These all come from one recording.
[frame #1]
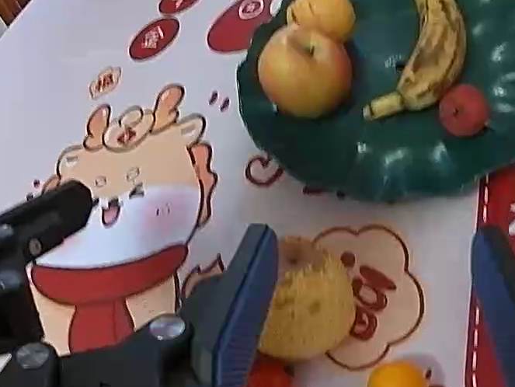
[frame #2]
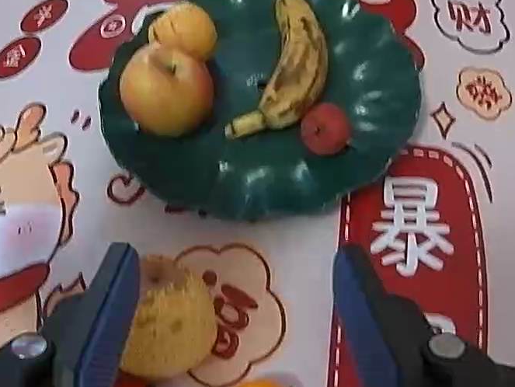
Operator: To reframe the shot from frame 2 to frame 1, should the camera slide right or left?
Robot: left
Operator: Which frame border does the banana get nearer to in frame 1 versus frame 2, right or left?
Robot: right
